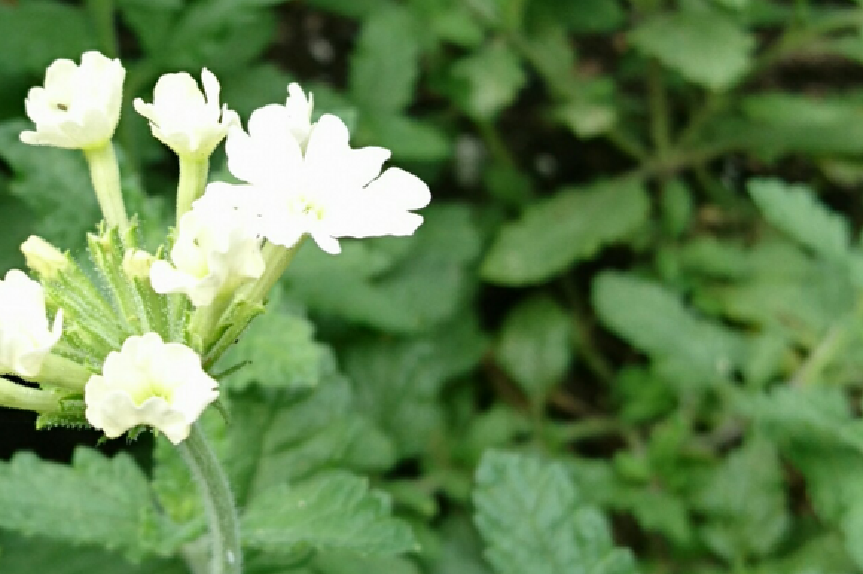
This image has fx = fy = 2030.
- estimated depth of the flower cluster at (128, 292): 16.8 cm.
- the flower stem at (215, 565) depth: 18.8 cm.
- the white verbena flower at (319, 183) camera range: 16.2 cm.
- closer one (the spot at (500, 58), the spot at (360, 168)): The spot at (360, 168).
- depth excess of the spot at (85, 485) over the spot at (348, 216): 3.7 cm.
